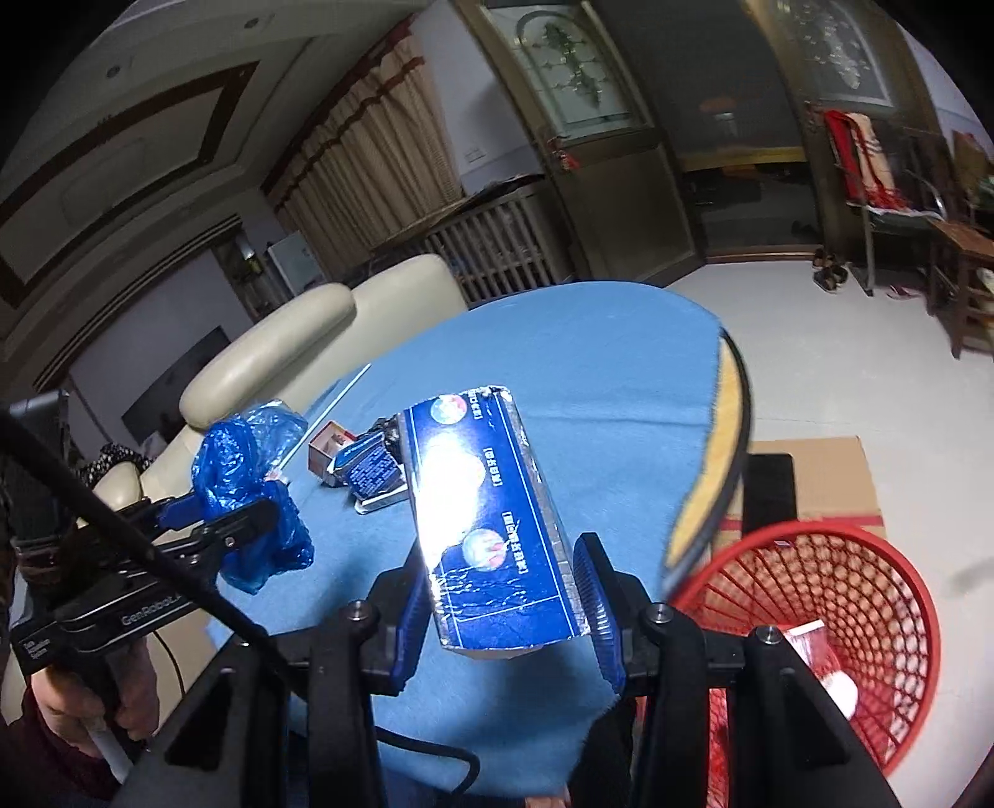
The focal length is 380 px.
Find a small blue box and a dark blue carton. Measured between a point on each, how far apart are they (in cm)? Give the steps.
Small blue box: pixel (366, 466), depth ≈ 38.1 cm
Dark blue carton: pixel (491, 534), depth ≈ 10.2 cm
Offset in the image plane ≈ 13.9 cm
Depth offset = 38.1 - 10.2 = 27.9 cm
Total distance = √(offset in the image plane² + depth offset²) = √(13.9² + 27.9²) = 31.2 cm
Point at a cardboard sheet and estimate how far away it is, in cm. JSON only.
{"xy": [820, 472], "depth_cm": 35.8}
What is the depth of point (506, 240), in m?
2.048
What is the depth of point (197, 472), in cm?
16.8
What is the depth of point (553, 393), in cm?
42.6
